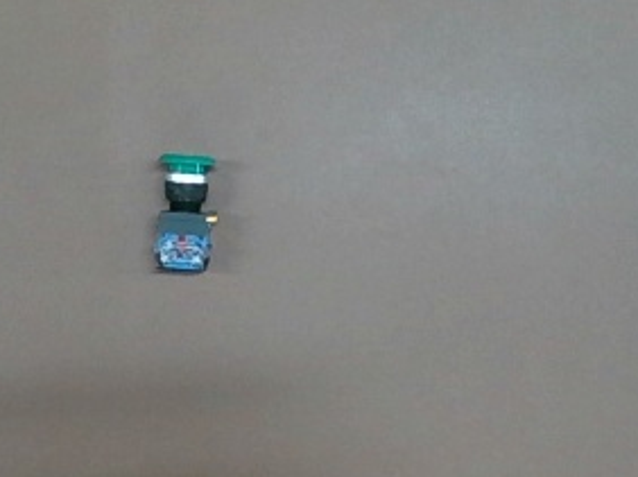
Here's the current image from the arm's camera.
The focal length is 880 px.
If you stretched a string from the spot at pixel 202,399 straight to the spot at pixel 222,161, how long would it be?
Answer: 16.9 cm
distance from camera to the spot at pixel 281,157?
Answer: 62.0 cm
Depth estimate for the spot at pixel 496,87, please.
Answer: 62.1 cm
